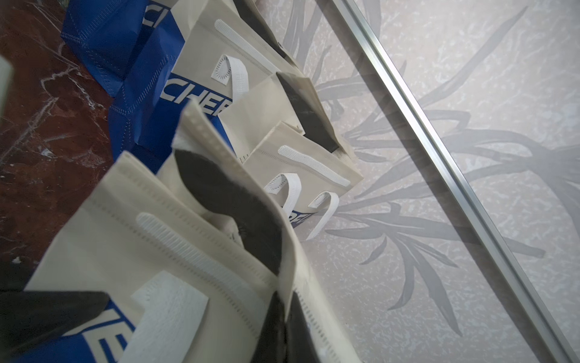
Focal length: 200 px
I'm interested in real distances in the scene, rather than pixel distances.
range point (118, 276) to point (272, 292): 7.9 cm
range point (491, 191) to point (446, 299): 24.5 cm
range point (379, 190) to point (447, 130): 16.9 cm
